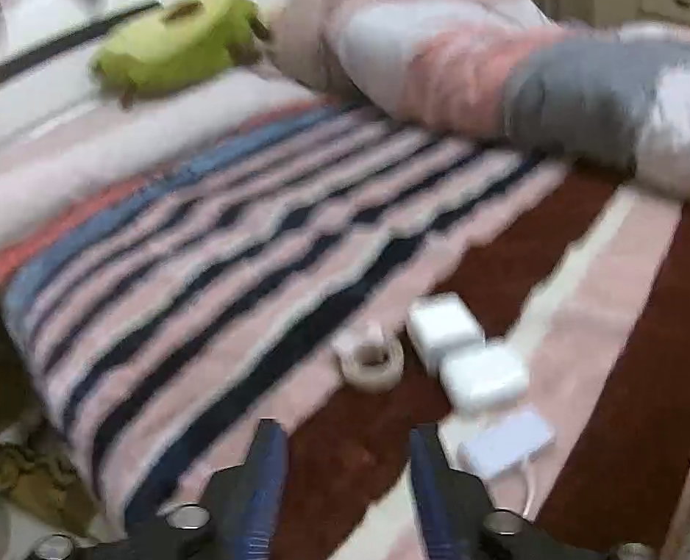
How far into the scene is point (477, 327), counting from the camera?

28.9 centimetres

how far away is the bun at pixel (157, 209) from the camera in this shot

There isn't a bun in this view.

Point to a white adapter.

(507, 442)

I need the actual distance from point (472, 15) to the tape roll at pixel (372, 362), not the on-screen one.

69.8 centimetres

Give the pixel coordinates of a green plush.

(179, 40)

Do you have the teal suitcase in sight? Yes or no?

no

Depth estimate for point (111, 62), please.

76.0 centimetres

